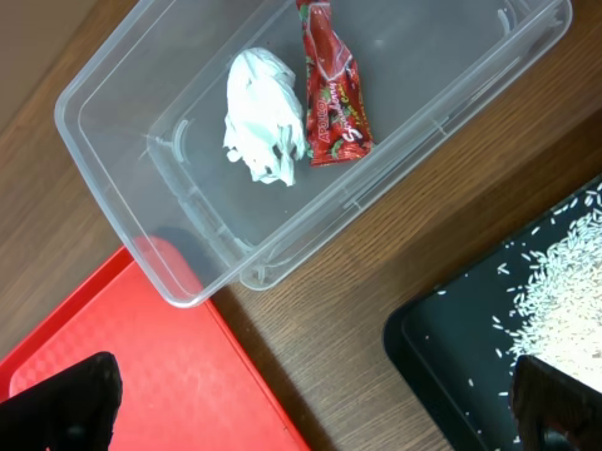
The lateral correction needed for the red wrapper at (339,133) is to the right.
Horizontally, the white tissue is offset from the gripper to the left.
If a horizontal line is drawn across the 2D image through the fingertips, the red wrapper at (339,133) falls above it.
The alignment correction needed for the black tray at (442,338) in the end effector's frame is 0.095 metres to the right and 0.134 metres down.
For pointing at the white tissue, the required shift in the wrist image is up.
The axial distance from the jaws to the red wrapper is 0.241 metres.
